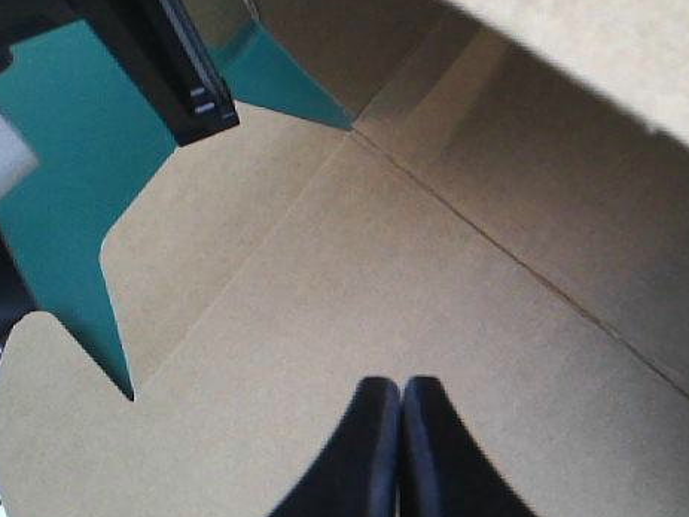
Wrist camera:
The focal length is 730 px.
<question>Depth-wise, the surface at [11, 94] or the surface at [386, 239]: which comes first? Answer in a sentence.</question>
<answer>The surface at [386, 239] is closer to the camera.</answer>
<question>What is the distance between the camera and the surface at [479, 474] in metres? Round it. Tell me briefly.</question>
<answer>Roughly 0.09 m from the viewpoint.</answer>
<question>Distance, the surface at [18, 228] to the surface at [14, 300] in metres? Round it. Tell me briefly.</question>
<answer>Around 0.09 m.</answer>
